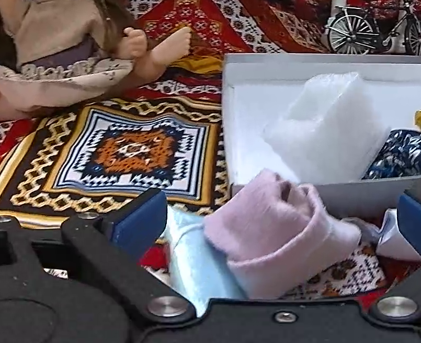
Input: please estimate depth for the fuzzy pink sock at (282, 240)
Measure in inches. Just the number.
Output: 7
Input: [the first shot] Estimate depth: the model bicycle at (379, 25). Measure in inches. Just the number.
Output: 19
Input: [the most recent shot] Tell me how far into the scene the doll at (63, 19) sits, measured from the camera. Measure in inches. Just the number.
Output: 13
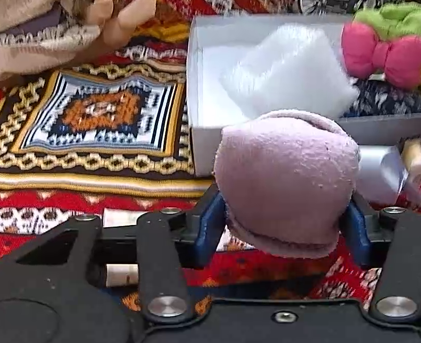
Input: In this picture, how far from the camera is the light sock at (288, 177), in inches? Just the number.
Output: 5
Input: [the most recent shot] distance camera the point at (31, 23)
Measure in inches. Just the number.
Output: 13
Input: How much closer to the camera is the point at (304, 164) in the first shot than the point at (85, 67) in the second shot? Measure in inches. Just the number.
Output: 5
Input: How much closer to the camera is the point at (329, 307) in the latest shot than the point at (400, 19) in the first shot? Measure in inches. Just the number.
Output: 16
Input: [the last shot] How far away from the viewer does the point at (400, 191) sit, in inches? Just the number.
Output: 7
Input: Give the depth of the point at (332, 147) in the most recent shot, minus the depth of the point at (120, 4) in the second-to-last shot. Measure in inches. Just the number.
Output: -10
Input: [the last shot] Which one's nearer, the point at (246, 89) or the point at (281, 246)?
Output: point at (281, 246)
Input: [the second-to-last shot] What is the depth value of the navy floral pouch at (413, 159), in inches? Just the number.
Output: 9
